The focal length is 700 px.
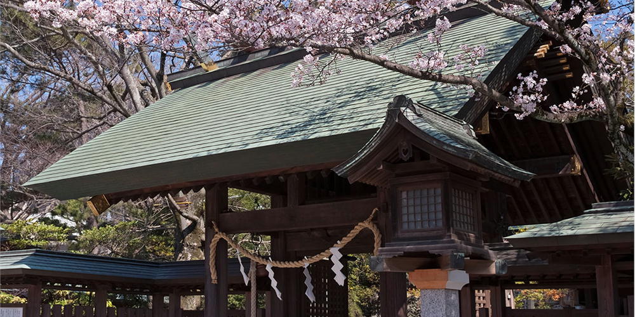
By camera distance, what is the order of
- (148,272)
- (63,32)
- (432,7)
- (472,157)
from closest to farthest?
(472,157) → (432,7) → (148,272) → (63,32)

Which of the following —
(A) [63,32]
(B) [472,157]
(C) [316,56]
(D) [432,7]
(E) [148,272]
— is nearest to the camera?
(B) [472,157]

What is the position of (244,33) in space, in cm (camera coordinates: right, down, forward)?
(-83, -141, 788)

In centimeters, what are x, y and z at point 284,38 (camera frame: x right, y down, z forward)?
(-37, -134, 775)

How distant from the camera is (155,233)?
19.1m

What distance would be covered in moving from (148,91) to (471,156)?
55.9ft

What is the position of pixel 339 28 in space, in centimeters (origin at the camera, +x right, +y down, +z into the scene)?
(25, -151, 808)

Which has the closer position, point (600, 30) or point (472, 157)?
point (472, 157)

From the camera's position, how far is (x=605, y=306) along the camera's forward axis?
6.39 meters

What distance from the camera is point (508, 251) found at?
8.20 metres

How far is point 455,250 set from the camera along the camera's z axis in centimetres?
637

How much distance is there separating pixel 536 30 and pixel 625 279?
3.25 m

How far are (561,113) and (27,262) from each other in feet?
25.4

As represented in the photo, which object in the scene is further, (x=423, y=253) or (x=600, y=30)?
(x=600, y=30)

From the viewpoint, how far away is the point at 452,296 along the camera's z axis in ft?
22.4

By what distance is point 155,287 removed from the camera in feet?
40.9

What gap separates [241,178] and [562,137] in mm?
4315

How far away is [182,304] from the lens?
16.7 m

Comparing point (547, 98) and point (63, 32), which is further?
point (63, 32)

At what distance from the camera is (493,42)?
8.48 m

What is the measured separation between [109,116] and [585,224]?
53.4 ft

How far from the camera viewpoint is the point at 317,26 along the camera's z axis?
7.94 metres

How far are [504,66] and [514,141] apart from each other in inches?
78.3
